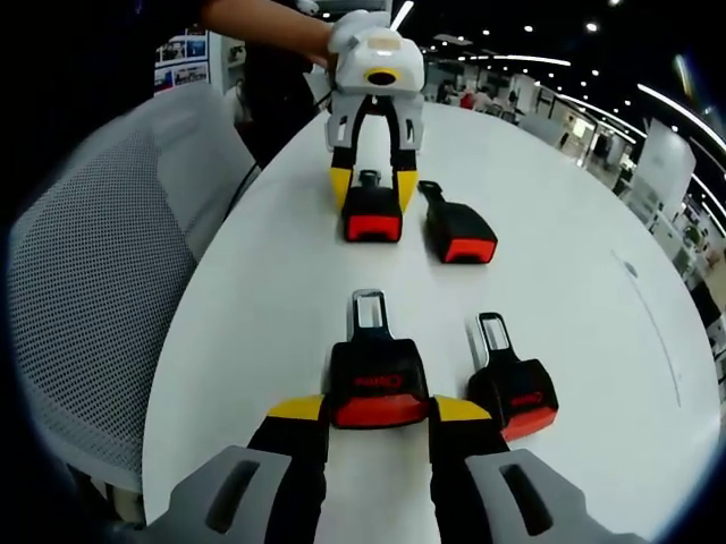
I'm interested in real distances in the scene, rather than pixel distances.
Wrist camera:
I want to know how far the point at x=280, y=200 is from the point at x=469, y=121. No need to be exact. Straight line: 38 in.
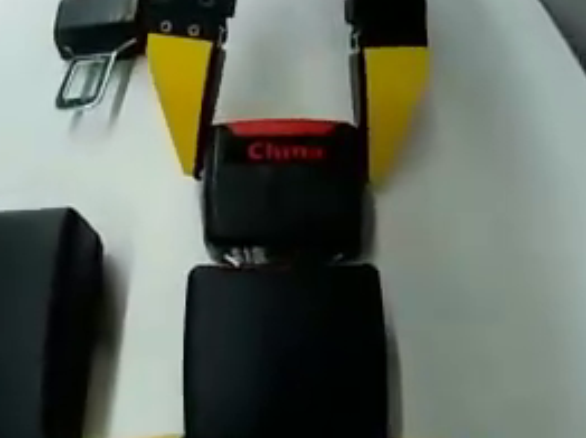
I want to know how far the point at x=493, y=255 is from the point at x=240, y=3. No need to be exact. Straight line: 7 in.
